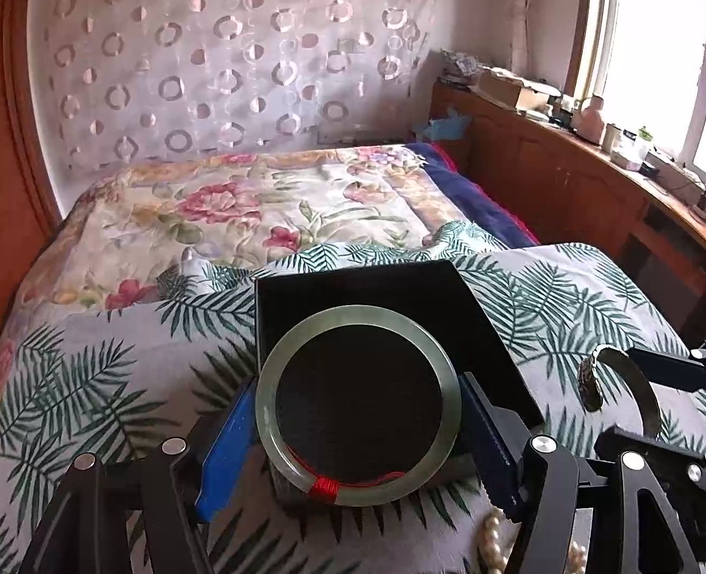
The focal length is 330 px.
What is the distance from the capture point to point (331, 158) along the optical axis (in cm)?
120.5

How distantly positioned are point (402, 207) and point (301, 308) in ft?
2.665

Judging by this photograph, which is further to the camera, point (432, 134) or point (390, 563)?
point (432, 134)

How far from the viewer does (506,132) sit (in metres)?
1.430

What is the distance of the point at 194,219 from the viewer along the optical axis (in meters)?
0.849

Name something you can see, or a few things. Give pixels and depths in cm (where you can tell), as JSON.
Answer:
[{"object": "wooden cabinet ledge", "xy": [577, 174], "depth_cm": 110.6}, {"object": "pale green jade bangle", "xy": [273, 374]}, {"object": "cuff", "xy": [648, 402]}, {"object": "floral quilt", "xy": [252, 206], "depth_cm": 91.5}, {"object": "open black box", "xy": [360, 288], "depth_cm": 20.6}]

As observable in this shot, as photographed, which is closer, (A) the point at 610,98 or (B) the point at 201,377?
(B) the point at 201,377

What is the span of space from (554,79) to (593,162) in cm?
82.6

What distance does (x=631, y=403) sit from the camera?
0.194 m

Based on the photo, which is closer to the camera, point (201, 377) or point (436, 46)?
point (201, 377)

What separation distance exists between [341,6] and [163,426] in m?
2.024

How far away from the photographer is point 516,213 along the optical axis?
58.79 inches

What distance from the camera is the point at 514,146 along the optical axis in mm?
1405

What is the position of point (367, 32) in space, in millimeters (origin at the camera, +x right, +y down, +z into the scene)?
(76, -1454, 1504)

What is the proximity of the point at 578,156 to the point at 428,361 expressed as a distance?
4.736ft

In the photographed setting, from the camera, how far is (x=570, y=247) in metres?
0.355

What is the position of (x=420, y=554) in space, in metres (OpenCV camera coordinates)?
(0.035, 0.139, 0.130)

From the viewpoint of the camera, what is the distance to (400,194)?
3.379 feet
